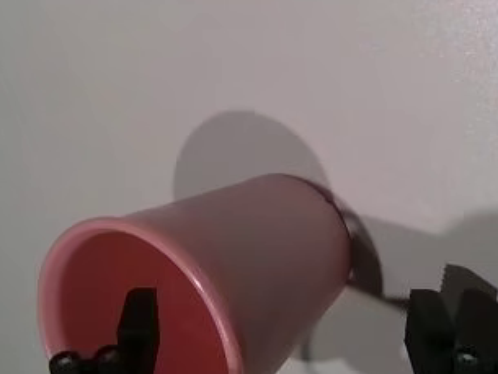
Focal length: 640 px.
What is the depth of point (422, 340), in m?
0.16
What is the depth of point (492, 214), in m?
0.19
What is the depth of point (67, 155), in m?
0.28
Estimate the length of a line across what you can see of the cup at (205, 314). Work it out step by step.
True size ≈ 9.5 cm
Opposite edges: (48, 354), (348, 278)
Size in the image = √((348 − 48)² + (354 − 278)²) = 309 px
